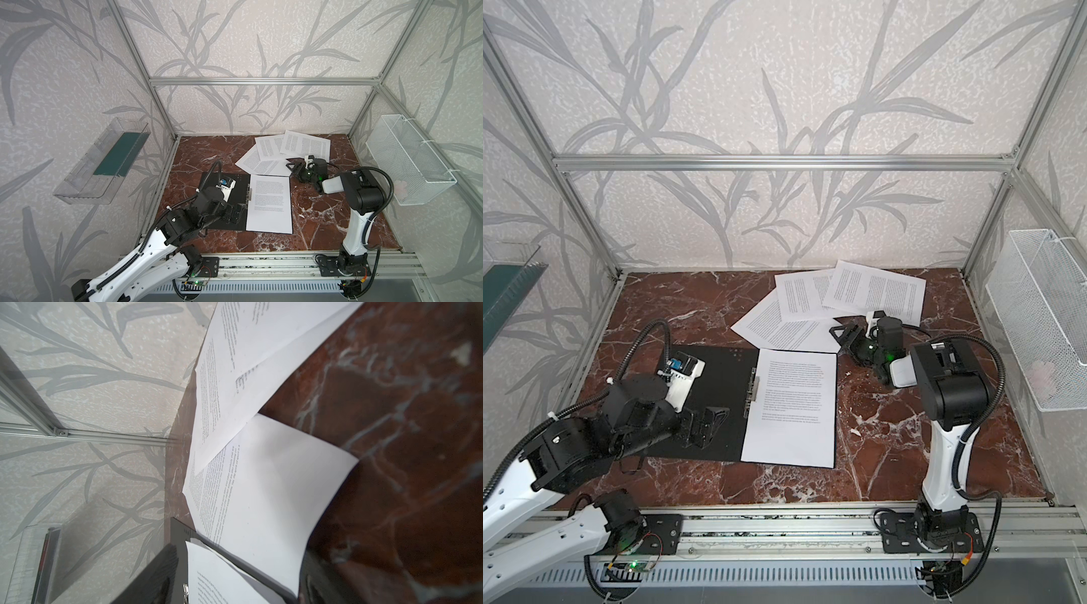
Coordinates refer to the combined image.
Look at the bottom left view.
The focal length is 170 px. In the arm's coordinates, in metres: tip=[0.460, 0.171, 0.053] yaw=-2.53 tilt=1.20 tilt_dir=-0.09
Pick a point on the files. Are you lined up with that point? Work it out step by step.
Files: pixel (274, 485)
Going straight down, the gripper lands at: (286, 541)
Gap right in the image ≈ -0.009 m
Gap up in the image ≈ 0.034 m
Image right, in the arm's axes = (cos(yaw), sin(yaw)) = (cos(-2.53), sin(-2.53)) = (-0.819, -0.574)
Image up, in the arm's axes = (-sin(yaw), cos(yaw)) = (0.574, -0.819)
Move = gap right × image right + gap up × image up = -0.009 × (-0.819, -0.574) + 0.034 × (0.574, -0.819) = (0.027, -0.023) m
New position = tip + move = (0.460, 0.171) + (0.027, -0.023) = (0.487, 0.148) m
Length of the move = √(0.027² + (-0.023)²) = 0.035 m
Lined up (within 0.02 m)? 0.035 ≥ 0.02, so no
